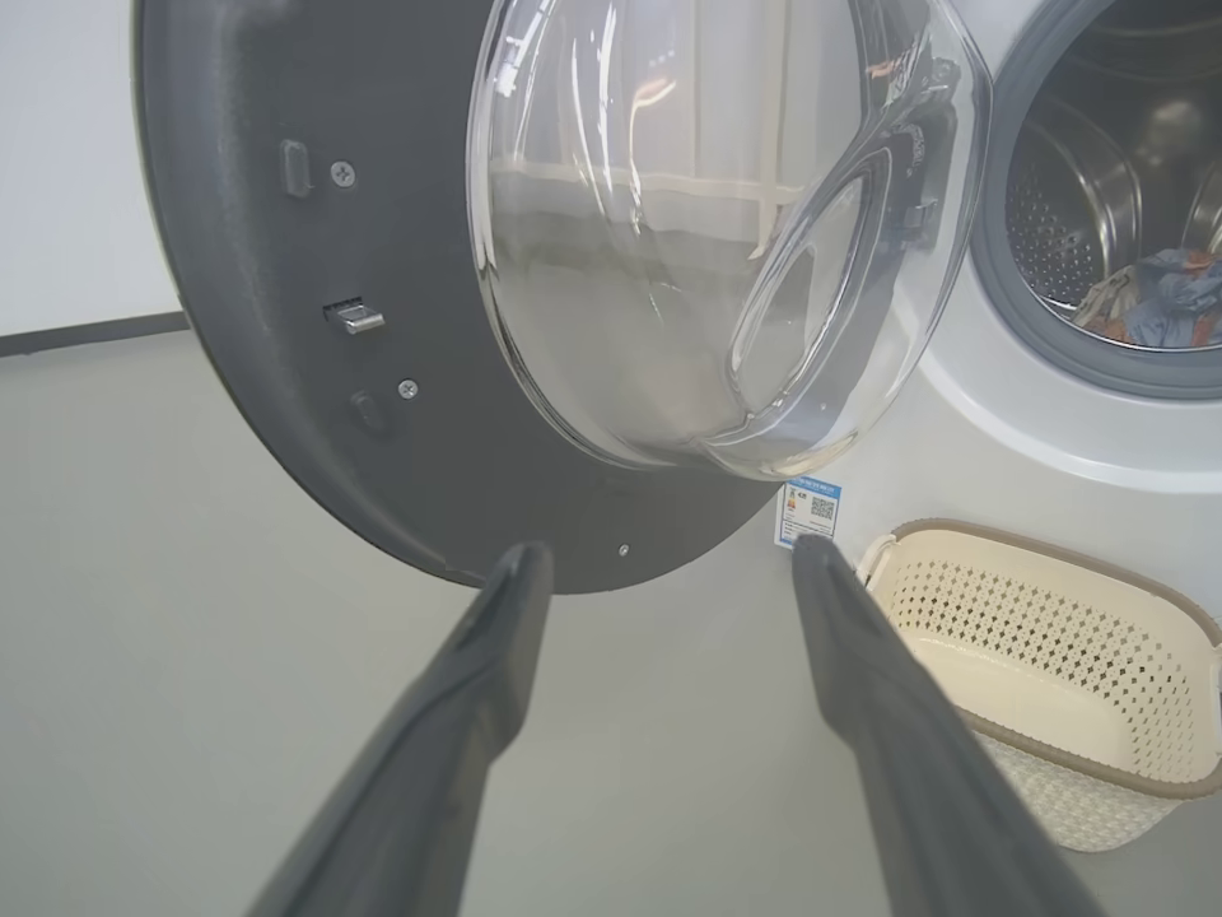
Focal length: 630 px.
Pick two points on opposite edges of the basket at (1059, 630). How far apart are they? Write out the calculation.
True size ≈ 26.1 cm
Edge pixels: (982, 528), (1187, 800)
Apparent size = √((1187 - 982)² + (800 - 528)²) = 341 px
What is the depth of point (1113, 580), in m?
0.545
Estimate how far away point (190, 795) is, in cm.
51.2
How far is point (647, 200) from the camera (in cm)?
24.2
